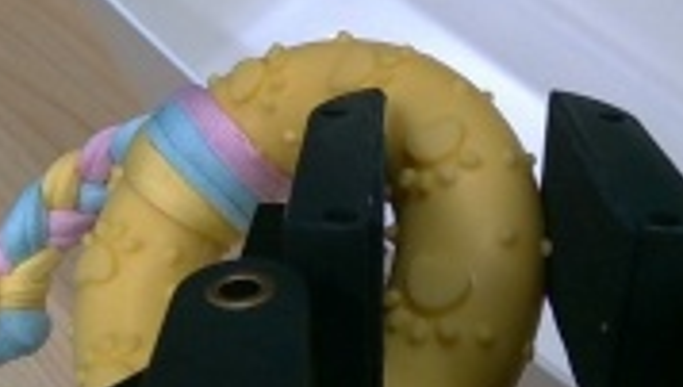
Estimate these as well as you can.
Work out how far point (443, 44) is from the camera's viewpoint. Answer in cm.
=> about 37.1 centimetres
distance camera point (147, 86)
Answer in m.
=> about 0.279 metres
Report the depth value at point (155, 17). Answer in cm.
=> about 33.8 centimetres
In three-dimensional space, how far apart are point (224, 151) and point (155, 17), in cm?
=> about 24.2 centimetres
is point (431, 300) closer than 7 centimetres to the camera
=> no
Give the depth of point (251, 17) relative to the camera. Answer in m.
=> about 0.381 metres
